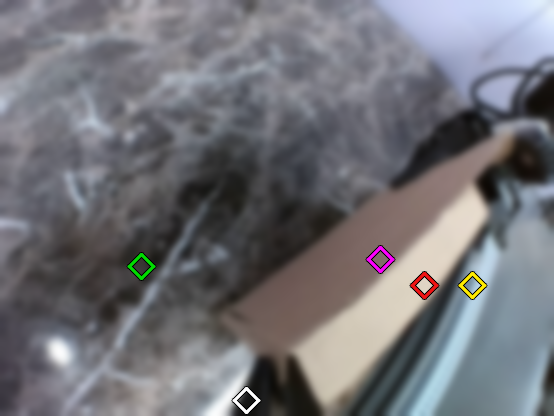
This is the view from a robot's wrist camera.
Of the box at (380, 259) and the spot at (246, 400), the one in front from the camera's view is the spot at (246, 400).
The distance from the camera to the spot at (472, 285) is 0.352m.
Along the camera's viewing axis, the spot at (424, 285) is 0.147m out.
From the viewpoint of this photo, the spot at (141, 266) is 0.220m away.
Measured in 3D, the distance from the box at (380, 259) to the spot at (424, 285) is 0.039m.
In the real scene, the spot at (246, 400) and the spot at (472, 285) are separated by 0.419m, point to point.
